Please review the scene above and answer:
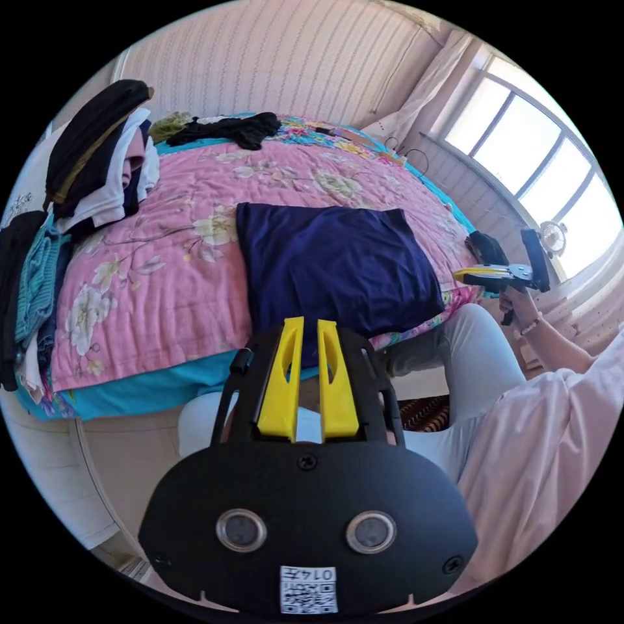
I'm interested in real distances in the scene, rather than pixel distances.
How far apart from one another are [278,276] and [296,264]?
0.135 feet

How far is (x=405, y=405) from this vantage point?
0.511 m

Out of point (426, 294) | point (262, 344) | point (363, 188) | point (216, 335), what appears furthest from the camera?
point (363, 188)

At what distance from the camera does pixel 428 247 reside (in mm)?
477

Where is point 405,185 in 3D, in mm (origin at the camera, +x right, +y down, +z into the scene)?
(469, -677, 712)

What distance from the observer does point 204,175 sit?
14.62 inches

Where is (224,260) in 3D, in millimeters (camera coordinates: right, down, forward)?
(-152, -100, 281)

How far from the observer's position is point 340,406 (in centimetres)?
6.8

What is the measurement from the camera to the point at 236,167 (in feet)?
1.394

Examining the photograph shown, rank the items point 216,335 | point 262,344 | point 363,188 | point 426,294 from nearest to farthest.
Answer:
1. point 262,344
2. point 216,335
3. point 426,294
4. point 363,188

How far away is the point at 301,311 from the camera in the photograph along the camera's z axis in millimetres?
287

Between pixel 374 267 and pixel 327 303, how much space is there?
14.4 cm

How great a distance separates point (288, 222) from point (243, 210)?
0.317 ft

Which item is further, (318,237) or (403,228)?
(403,228)

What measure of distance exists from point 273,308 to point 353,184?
570mm

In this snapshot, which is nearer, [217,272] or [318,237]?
[217,272]

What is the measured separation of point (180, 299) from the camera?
0.235 metres

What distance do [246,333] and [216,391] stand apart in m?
0.105

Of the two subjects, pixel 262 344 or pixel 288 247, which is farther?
pixel 288 247

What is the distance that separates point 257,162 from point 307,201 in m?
0.276

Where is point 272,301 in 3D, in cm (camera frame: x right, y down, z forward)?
(-6.4, -2.6, 27.9)

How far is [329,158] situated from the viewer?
0.590 meters

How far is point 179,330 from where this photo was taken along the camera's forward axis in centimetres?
22.2
